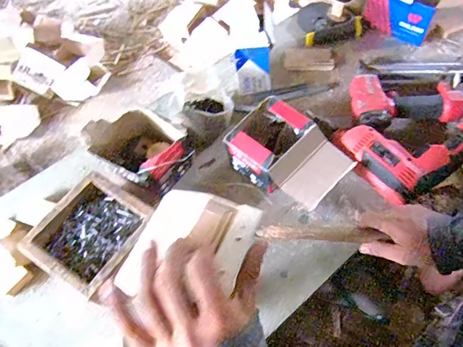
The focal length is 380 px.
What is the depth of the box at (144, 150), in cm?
61.9
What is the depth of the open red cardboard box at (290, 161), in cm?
61.0
